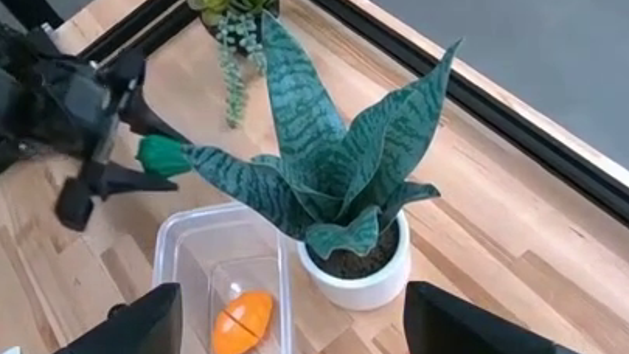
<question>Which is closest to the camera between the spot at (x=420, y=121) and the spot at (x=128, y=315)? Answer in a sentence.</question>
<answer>Looking at the spot at (x=420, y=121) and the spot at (x=128, y=315), the camera sits closer to the spot at (x=128, y=315).</answer>
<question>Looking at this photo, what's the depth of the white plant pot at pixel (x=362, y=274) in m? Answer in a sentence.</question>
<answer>From the viewpoint of this photo, the white plant pot at pixel (x=362, y=274) is 0.417 m away.</answer>
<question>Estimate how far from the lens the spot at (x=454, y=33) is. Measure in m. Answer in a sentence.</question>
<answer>The spot at (x=454, y=33) lies at roughly 1.719 m from the camera.</answer>
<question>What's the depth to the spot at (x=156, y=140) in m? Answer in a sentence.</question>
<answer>The spot at (x=156, y=140) has a depth from the camera of 0.492 m.</answer>
